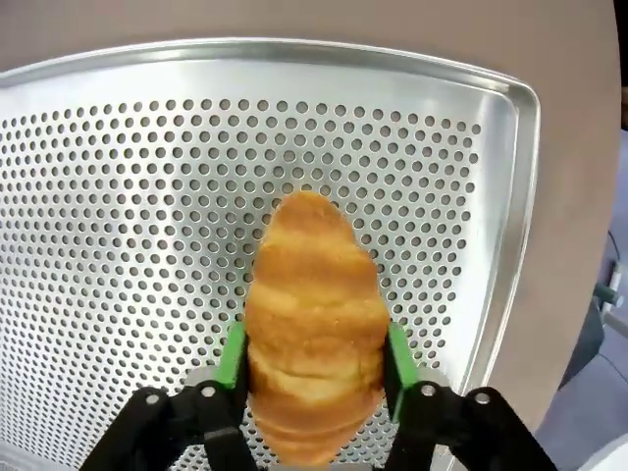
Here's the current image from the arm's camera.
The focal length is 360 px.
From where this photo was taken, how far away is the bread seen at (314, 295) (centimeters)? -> 12.0 cm from the camera.
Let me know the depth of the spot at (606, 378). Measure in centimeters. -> Roughly 133.2 cm from the viewpoint.
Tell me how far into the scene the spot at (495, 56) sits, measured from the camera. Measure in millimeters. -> It's about 142 mm away.
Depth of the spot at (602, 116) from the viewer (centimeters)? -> The camera is 15.1 cm from the spot at (602, 116).
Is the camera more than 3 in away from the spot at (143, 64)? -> Yes.
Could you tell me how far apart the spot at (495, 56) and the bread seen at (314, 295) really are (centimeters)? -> Straight line: 14.2 cm.
